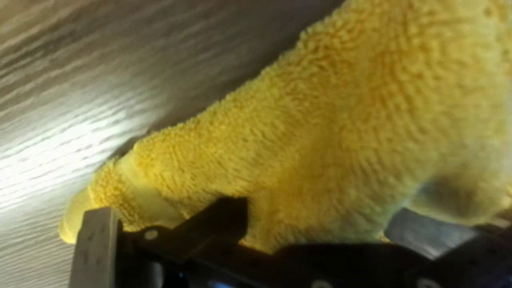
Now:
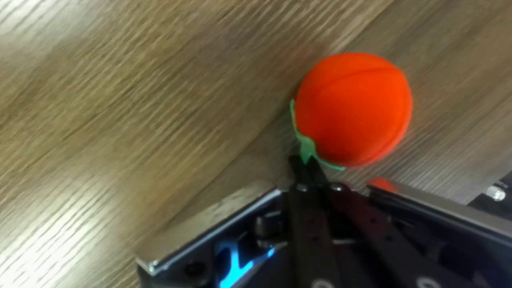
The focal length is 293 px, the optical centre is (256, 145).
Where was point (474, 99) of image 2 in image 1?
out of view
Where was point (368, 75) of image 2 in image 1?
out of view
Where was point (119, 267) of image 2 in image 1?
out of view
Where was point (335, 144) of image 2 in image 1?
out of view
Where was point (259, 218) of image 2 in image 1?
moved
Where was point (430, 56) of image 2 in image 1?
out of view
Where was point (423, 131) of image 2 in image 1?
out of view
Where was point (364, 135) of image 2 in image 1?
out of view
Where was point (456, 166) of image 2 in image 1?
out of view
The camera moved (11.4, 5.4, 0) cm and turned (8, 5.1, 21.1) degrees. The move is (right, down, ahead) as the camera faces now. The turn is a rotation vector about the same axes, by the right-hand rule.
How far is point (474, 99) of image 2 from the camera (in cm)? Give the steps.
Match in image 1: out of view, so can't triangulate
Estimated depth ≈ 18.6 cm
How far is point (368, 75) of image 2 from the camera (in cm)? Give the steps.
Match in image 1: out of view, so can't triangulate
Estimated depth ≈ 13.9 cm
